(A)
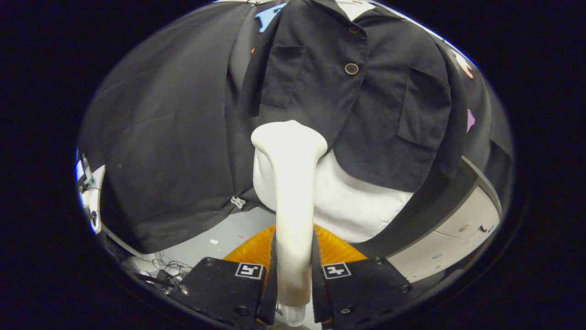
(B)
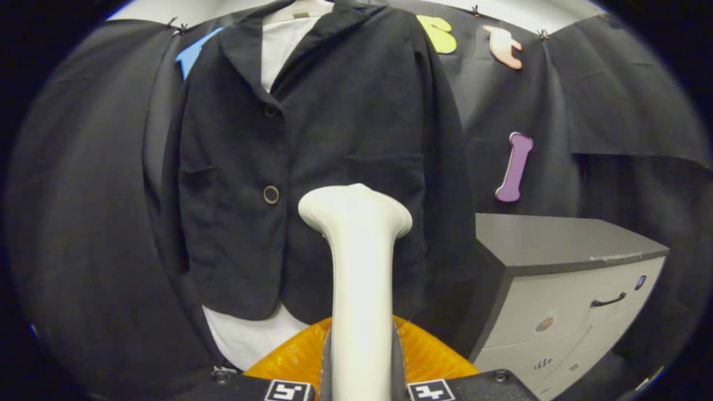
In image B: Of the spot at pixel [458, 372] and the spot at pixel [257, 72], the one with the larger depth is the spot at pixel [257, 72].
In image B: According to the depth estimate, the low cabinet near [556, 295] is 22.1 cm from the camera.
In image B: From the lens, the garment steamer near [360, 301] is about 11.3 cm away.
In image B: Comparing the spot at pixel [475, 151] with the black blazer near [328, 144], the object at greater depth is the spot at pixel [475, 151].
